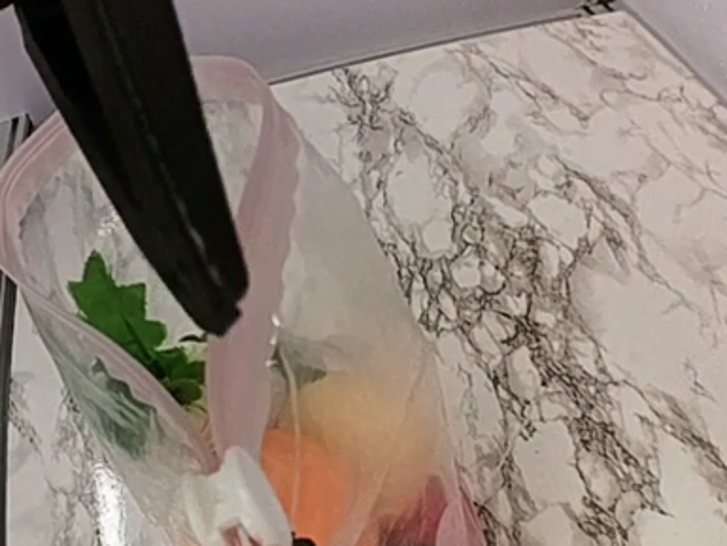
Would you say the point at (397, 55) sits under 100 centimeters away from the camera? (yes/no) Yes.
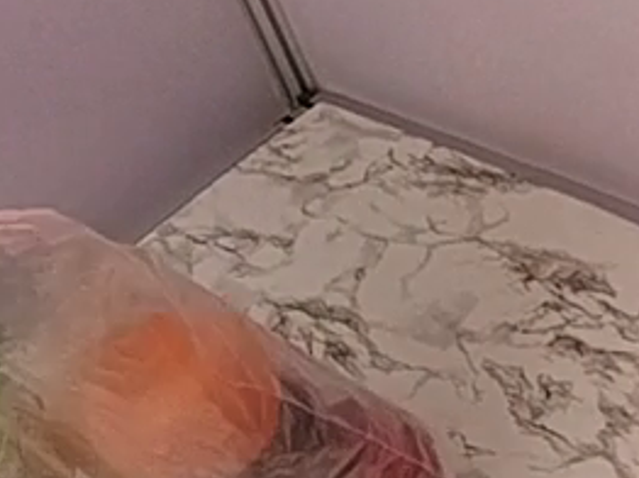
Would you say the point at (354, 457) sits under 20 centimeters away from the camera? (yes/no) No.
